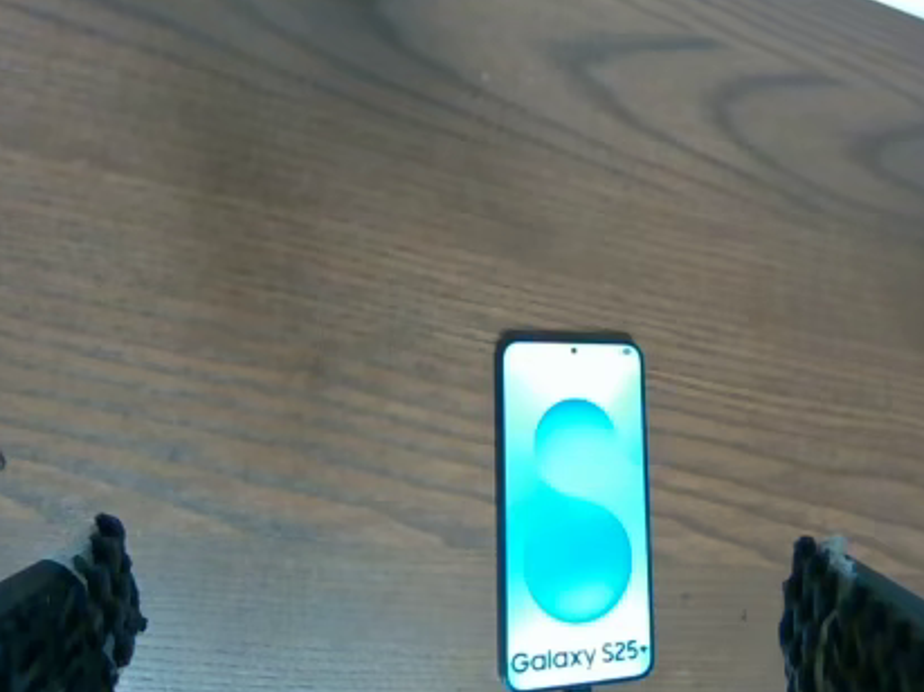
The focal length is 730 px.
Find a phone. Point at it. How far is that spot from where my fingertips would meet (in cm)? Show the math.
Where the fingertips would meet: at (459, 589), depth ≈ 9.5 cm
Phone: at (574, 502), depth ≈ 33.6 cm
Forward = object depth − fingertip depth = 33.6 − 9.5 = 24.1 cm
Right of the fingertips ≈ 5.0 cm
Down from the fingertips ≈ 4.5 cm
Total distance = √(forward² + right² + down²) = √(24.1² + 5.0² + 4.5²) = 25.0 cm
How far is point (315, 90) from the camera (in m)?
0.330
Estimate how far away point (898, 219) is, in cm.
44.1
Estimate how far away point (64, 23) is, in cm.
29.9
